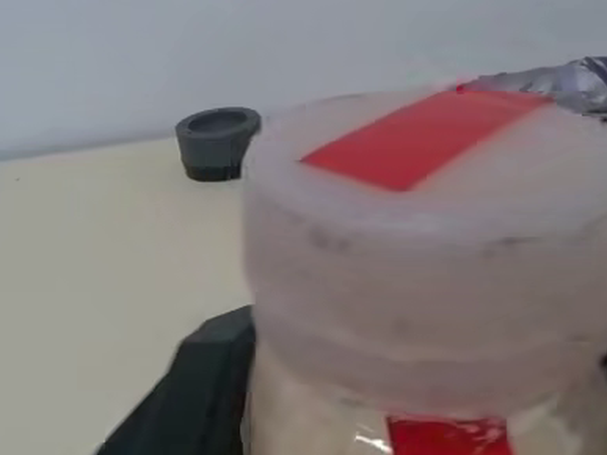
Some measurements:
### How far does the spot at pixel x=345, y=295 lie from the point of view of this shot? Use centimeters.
Approximately 6.1 cm

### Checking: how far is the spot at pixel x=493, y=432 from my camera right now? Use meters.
Approximately 0.066 m

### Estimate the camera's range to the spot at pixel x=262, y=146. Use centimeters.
Approximately 7.3 cm

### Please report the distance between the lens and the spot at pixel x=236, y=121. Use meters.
Approximately 0.481 m

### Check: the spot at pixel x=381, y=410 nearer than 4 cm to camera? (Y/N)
N

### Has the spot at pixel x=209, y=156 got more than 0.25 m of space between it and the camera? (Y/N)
Y

